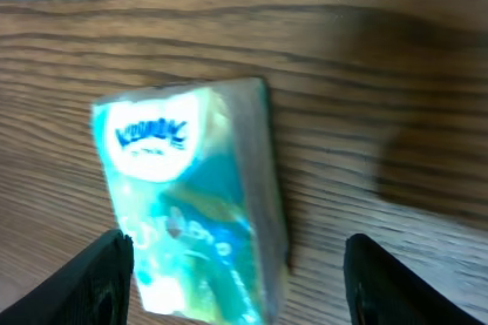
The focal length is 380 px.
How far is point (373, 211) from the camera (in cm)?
11.5
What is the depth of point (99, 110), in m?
0.121
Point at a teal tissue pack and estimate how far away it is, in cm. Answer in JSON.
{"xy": [181, 135], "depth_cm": 10.4}
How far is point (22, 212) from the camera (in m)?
0.204
